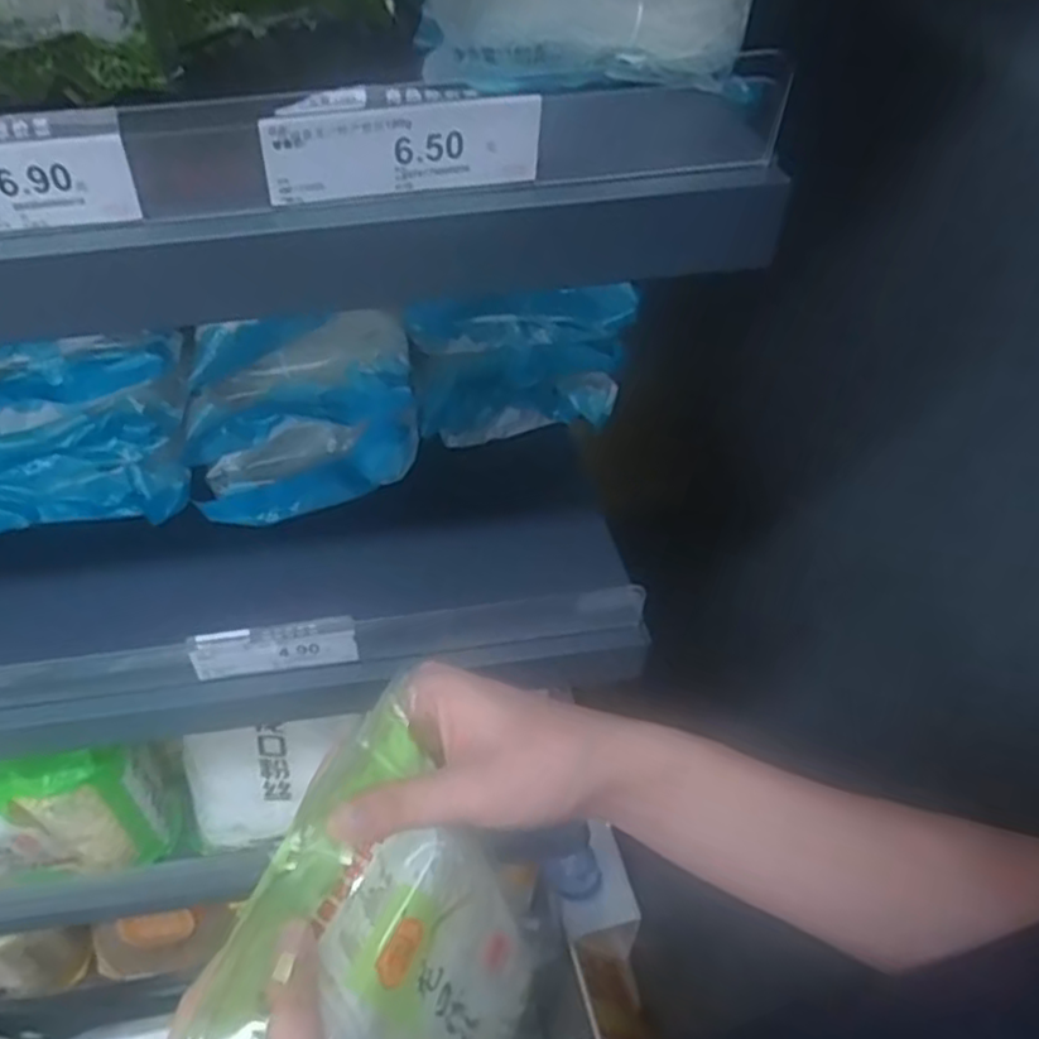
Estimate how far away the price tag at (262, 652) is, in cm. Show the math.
Opposite edges: (190, 660), (356, 639)
Physical size ≈ 10.5 cm
Size in the image = sqrt((356 - 190)^2 + (660 - 639)^2) = 167 px
Focal length ≈ 850 px
Depth = focal length * physical size / size in the image = 850 * 10.5 / 167 = 53.4 cm
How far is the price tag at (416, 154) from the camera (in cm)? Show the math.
Opposite edges: (262, 154), (540, 129)
Physical size ≈ 10.0 cm
Size in the image = sqrt((540 - 262)^2 + (154 - 129)^2) = 279 px
Depth = focal length * physical size / size in the image = 850 * 10.0 / 279 = 30.5 cm
